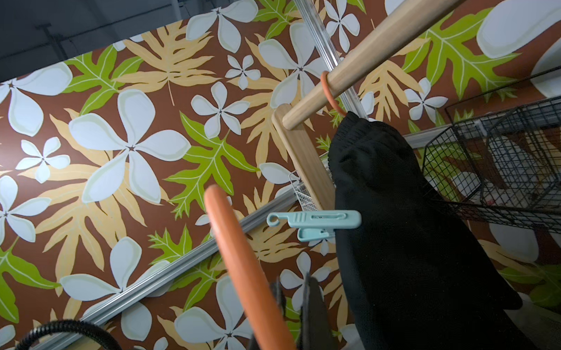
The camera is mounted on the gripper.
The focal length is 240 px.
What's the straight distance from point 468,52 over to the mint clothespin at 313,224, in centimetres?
~43.2 centimetres
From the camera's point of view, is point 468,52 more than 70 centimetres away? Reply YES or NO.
NO
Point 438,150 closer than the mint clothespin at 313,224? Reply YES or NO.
NO
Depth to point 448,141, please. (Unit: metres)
~0.489 metres
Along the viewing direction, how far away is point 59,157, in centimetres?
~53.1 centimetres
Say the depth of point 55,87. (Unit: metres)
~0.530 metres
